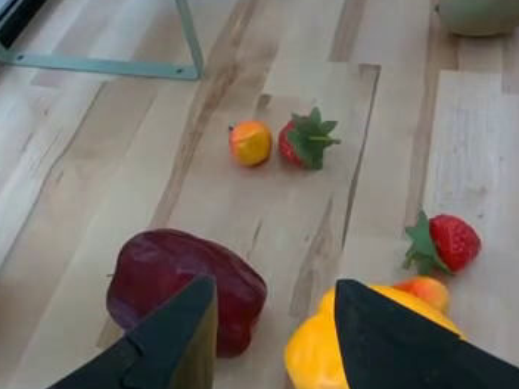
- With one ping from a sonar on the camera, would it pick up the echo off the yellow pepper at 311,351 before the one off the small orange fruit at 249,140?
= yes
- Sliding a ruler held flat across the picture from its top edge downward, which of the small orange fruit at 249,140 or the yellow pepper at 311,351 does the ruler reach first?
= the small orange fruit
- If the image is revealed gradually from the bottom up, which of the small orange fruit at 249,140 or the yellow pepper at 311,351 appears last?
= the small orange fruit
